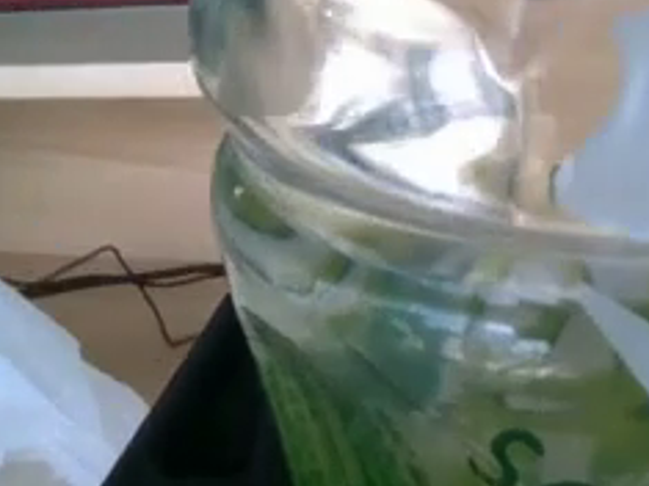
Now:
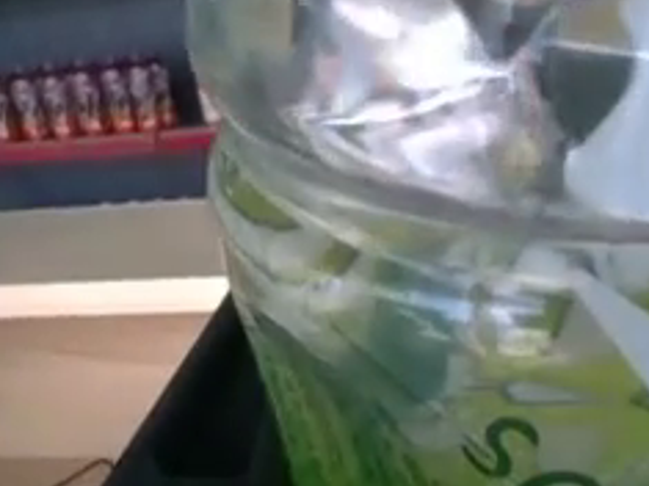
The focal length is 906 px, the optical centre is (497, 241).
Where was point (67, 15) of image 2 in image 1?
out of view
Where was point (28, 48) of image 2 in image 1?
out of view
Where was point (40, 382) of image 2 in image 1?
[53, 179]
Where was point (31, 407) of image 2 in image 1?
[46, 203]
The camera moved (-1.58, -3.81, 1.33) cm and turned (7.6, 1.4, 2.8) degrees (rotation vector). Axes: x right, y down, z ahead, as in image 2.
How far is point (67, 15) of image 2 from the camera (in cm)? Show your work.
Match in image 1: out of view, so can't triangulate
Depth by eye ≈ 199.1 cm
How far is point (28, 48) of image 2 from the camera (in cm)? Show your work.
Match in image 1: out of view, so can't triangulate
Depth by eye ≈ 203.4 cm
